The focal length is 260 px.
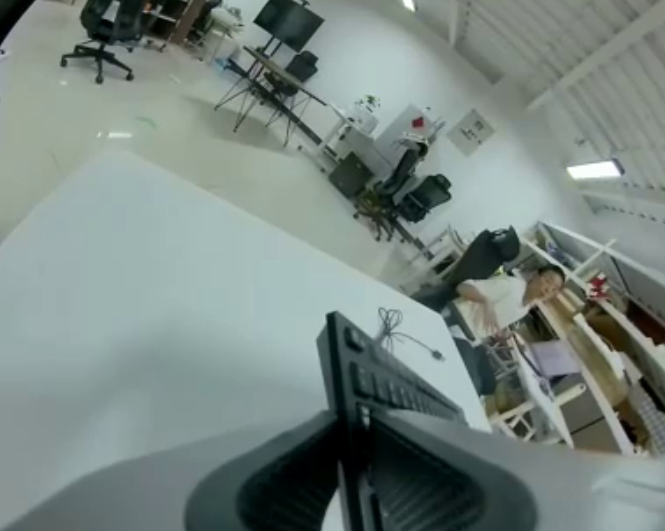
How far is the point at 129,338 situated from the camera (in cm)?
19.1

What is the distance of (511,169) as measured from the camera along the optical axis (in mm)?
3493

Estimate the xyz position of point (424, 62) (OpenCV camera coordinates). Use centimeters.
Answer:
(140.4, -321.4, 352.6)

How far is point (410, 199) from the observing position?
329.6 cm

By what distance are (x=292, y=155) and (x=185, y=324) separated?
11.118 feet

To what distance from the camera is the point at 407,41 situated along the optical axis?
11.533 ft

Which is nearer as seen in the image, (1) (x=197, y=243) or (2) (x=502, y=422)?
(1) (x=197, y=243)

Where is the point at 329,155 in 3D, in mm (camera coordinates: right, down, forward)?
(-52, -1872, 4388)

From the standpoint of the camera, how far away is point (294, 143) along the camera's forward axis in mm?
3668

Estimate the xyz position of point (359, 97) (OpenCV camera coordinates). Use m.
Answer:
(0.423, -2.755, 3.992)

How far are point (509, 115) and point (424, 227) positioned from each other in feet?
7.22

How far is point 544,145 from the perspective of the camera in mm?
3211

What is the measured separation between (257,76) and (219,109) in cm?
229.4

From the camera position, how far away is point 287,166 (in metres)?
2.91

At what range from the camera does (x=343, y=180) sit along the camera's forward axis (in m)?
3.44

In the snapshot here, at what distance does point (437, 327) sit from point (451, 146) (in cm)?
396.3

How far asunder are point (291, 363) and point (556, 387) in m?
2.23

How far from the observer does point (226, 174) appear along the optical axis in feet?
6.48

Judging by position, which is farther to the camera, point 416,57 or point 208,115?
point 416,57

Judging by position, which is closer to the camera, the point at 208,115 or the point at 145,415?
the point at 145,415

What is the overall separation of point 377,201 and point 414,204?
1.649ft

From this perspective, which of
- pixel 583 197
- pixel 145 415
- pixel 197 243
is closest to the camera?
pixel 145 415

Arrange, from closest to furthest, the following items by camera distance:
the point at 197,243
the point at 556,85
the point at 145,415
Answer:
the point at 145,415 < the point at 197,243 < the point at 556,85
